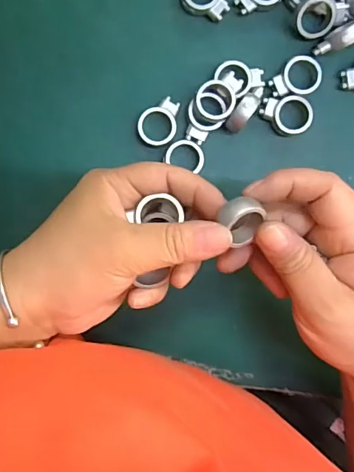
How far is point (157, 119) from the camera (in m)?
0.296
